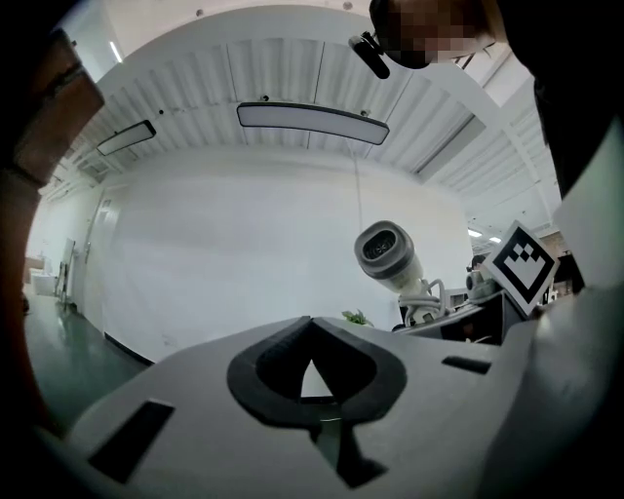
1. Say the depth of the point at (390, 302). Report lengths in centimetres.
126.3 cm
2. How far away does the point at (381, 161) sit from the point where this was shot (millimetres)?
1759 mm
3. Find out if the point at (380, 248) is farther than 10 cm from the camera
Yep
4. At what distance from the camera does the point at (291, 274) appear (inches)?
47.7 in
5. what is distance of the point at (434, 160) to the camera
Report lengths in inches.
59.9 in
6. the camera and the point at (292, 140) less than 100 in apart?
Yep
